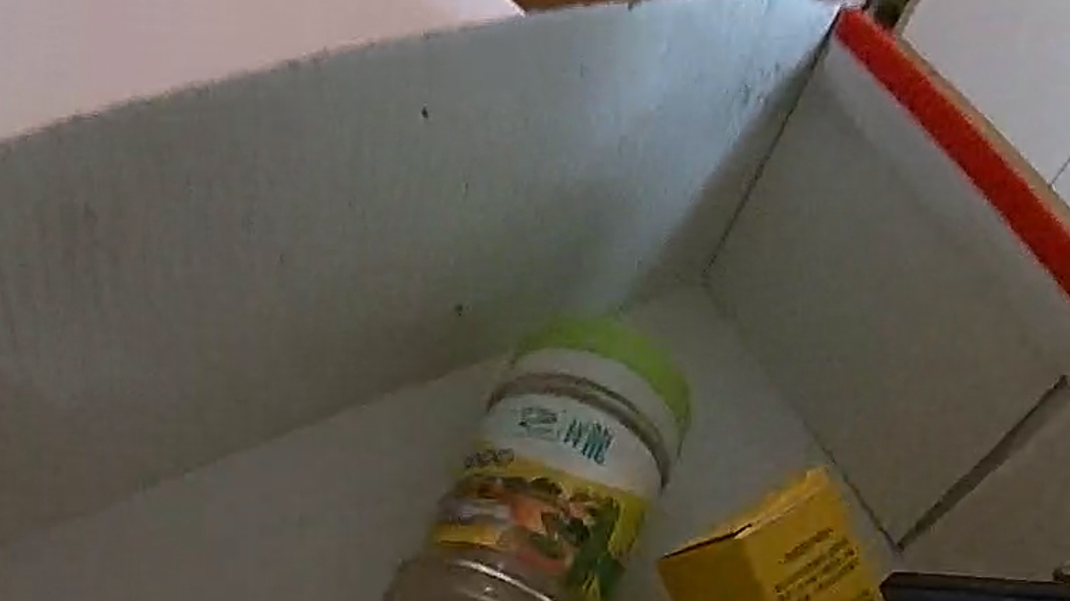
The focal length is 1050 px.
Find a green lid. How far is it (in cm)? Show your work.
Pixel: (610, 338)
Opposite edges: (544, 328), (689, 395)
Apparent size = sqrt((689 - 544)**2 + (395 - 328)**2) = 160 px
True size ~ 3.7 cm
Depth = focal length * true size / apparent size = 1050 * 3.7 / 160 = 24.3 cm
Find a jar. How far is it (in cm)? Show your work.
Pixel: (586, 420)
Opposite edges: (463, 462), (629, 551)
Apparent size = sqrt((629 - 463)**2 + (551 - 462)**2) = 188 px
True size ~ 4.0 cm
Depth = focal length * true size / apparent size = 1050 * 4.0 / 188 = 22.3 cm
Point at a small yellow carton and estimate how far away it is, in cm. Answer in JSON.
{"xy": [780, 590], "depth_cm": 19.1}
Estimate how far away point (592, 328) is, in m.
0.24
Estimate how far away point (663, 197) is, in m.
0.26
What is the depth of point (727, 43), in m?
0.22
